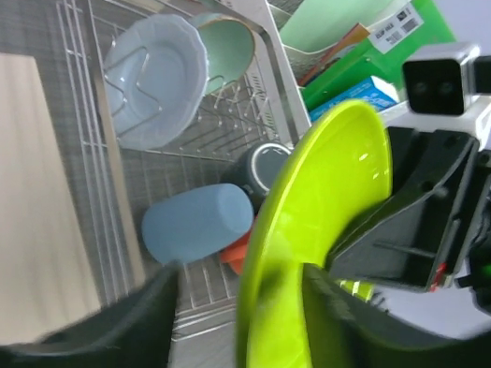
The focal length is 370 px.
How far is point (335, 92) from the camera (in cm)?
64.0
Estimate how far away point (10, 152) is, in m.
0.333
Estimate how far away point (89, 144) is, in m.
0.409
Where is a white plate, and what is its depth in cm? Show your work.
Position in the image: (155, 63)
Opposite edges: (149, 17), (165, 144)
Apparent size = sqrt((165 - 149)^2 + (144 - 17)^2) = 128 px
True size: about 13.9 cm
Distance from the camera = focal length * true size / apparent size = 370 * 13.9 / 128 = 40.2 cm
